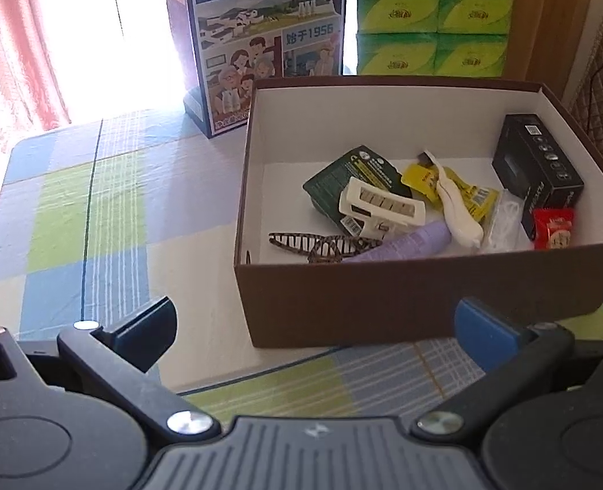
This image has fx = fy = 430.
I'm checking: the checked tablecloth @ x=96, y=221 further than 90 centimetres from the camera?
nope
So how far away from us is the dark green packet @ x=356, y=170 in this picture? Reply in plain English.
I'd estimate 45.4 centimetres.
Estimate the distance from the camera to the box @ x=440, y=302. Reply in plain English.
30.9 centimetres from the camera.
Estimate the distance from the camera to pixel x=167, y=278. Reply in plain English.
I'd estimate 41.1 centimetres.
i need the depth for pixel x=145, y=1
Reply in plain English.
Pixel x=145, y=1 sits about 120.7 centimetres away.
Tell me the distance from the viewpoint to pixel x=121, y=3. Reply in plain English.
Looks like 116.9 centimetres.
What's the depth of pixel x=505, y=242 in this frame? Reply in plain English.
The depth is 35.3 centimetres.
